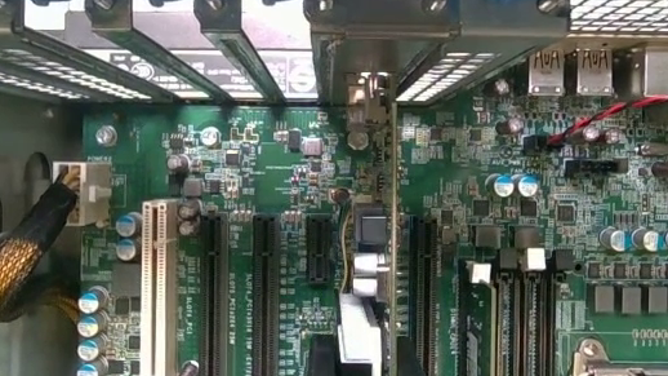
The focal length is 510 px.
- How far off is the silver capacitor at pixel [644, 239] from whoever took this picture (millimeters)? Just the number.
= 193
